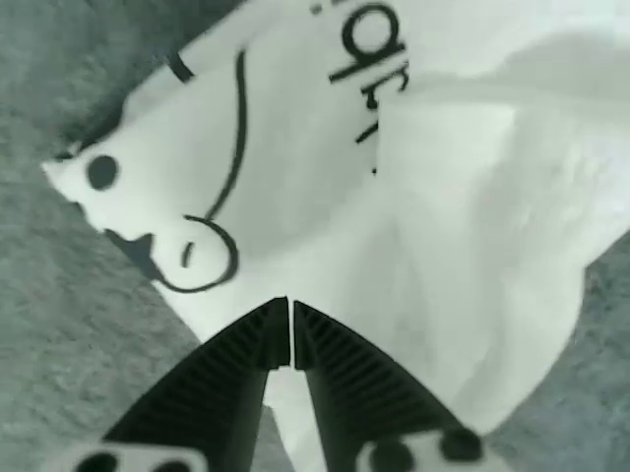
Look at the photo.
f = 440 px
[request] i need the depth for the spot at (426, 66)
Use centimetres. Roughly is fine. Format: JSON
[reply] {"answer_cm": 13}
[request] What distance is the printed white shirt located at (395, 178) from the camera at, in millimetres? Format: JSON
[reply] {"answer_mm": 146}
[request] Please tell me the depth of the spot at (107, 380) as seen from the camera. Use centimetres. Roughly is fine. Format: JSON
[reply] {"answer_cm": 18}
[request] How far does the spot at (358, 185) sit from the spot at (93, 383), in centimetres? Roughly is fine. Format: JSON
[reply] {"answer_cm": 14}
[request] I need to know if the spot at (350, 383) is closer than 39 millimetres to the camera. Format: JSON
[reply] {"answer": false}
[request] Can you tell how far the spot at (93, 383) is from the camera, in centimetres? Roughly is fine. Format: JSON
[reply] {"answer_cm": 18}
